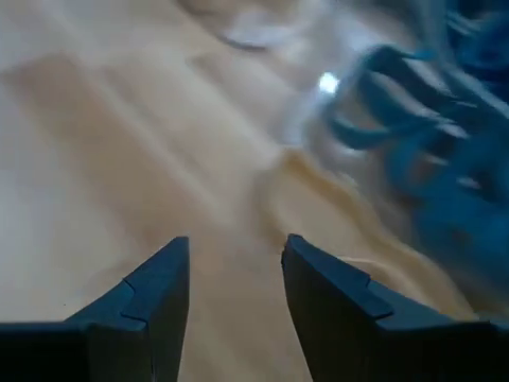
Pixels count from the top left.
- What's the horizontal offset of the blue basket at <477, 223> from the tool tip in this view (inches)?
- Right by 4.5in.
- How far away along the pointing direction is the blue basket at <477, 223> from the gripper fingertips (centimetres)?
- 4.7cm.
